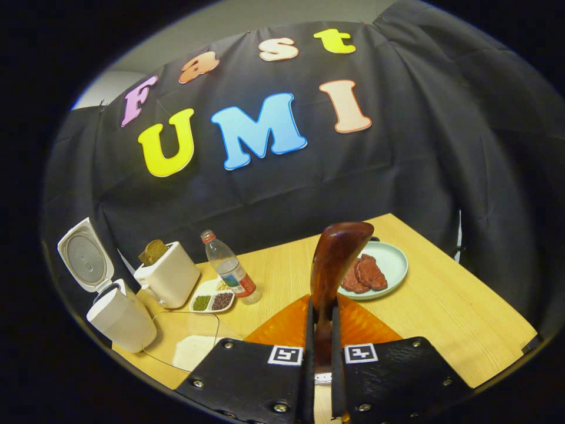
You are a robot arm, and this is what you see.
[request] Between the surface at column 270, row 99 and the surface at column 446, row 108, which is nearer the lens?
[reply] the surface at column 446, row 108
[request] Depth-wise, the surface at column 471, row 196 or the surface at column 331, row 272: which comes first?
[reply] the surface at column 331, row 272
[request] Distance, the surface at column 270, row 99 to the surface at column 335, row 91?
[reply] approximately 29.9 centimeters
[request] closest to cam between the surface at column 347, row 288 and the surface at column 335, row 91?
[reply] the surface at column 347, row 288
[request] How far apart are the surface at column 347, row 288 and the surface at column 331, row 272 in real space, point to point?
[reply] approximately 32.6 centimeters
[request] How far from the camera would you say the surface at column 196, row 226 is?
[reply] approximately 87.6 centimeters
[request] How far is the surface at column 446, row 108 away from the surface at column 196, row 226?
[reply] approximately 125.1 centimeters
